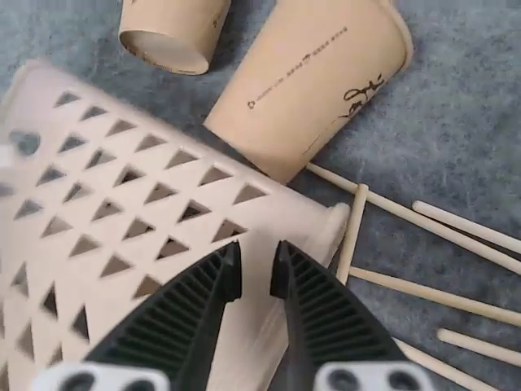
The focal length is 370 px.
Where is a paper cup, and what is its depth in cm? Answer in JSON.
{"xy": [321, 57], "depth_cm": 16.0}
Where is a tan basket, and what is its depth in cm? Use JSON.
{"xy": [120, 201], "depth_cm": 17.1}
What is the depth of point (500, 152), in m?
0.18
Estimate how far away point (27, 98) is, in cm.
19.8
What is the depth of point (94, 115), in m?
0.19
